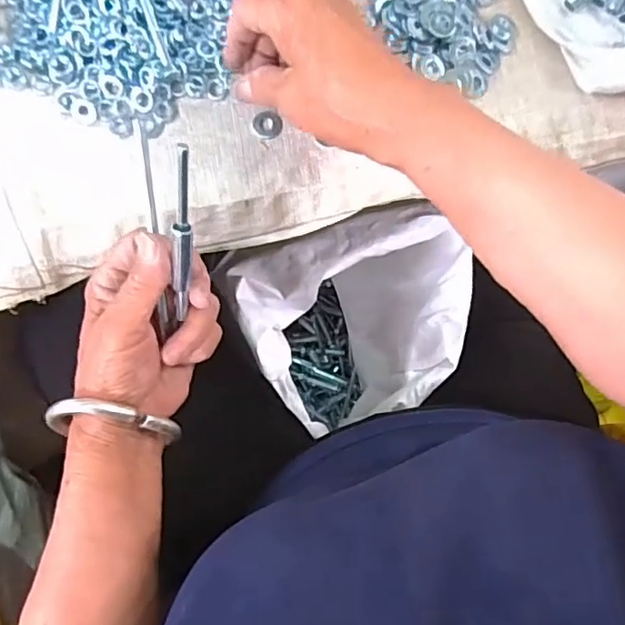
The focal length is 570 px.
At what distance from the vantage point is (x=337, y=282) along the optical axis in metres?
0.67

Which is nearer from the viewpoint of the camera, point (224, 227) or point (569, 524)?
point (569, 524)

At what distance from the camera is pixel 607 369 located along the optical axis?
0.28m

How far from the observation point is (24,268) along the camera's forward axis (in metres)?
0.39

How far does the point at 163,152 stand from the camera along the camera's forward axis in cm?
40.4

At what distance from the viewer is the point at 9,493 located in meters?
0.56

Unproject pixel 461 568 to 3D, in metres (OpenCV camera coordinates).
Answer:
(0.066, 0.113, 0.232)

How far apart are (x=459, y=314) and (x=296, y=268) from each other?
6.58 inches

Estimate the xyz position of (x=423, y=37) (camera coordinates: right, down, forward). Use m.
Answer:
(0.078, -0.183, 0.416)

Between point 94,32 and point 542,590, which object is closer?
point 542,590

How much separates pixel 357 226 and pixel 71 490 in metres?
0.34

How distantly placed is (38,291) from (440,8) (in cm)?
33.1

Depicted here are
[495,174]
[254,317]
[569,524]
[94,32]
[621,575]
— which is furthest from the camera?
[254,317]

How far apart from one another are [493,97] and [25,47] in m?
0.31

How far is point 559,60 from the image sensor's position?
17.00 inches

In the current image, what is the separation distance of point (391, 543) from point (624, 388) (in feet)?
0.47

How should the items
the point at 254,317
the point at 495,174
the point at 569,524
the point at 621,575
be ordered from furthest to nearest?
1. the point at 254,317
2. the point at 495,174
3. the point at 569,524
4. the point at 621,575

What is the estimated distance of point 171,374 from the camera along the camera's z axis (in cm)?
38.1

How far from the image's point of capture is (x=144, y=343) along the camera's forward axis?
0.35m

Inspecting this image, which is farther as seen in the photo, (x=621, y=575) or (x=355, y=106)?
(x=355, y=106)

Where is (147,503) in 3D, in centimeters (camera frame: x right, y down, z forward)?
(-10.5, 12.6, 36.1)

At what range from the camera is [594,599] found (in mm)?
196

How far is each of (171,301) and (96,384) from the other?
69 millimetres
